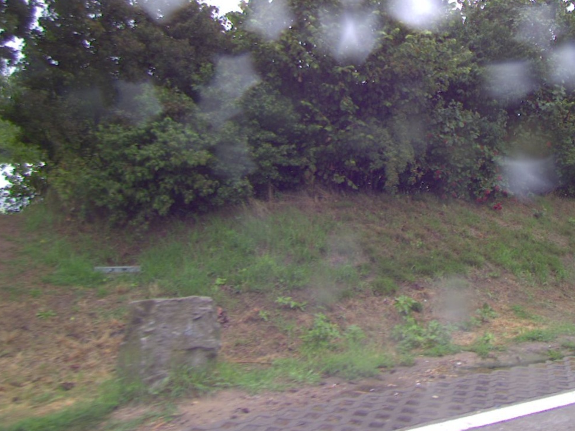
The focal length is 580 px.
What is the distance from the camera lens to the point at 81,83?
8.82 metres

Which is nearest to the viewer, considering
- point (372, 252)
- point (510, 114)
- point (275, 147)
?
point (372, 252)

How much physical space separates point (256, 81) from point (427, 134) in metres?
3.01

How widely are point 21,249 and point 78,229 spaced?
1.00 m

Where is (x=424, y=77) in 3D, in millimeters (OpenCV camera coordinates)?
(2154, -2073, 8779)

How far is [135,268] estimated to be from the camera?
7.40 m

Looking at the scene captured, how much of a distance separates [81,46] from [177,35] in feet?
4.37

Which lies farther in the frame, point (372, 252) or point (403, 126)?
point (403, 126)

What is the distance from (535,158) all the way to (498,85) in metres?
2.21

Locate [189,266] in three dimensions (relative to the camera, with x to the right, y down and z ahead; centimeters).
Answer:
(-117, 59, 730)

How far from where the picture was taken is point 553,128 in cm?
1078

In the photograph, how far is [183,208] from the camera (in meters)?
8.59

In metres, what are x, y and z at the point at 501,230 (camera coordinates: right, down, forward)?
(3.59, 0.25, 9.38)

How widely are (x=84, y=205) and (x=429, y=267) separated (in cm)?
481

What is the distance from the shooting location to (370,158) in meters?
9.39

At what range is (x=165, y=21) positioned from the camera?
9207 mm

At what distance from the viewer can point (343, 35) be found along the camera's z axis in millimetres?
8829

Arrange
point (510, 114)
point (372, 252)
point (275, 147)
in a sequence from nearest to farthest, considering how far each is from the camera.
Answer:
point (372, 252) → point (275, 147) → point (510, 114)

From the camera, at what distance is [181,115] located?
835 centimetres

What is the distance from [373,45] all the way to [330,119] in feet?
4.93

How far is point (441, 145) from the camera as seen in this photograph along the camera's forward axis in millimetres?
9818

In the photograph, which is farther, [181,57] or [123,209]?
[181,57]

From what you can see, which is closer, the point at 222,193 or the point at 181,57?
the point at 222,193
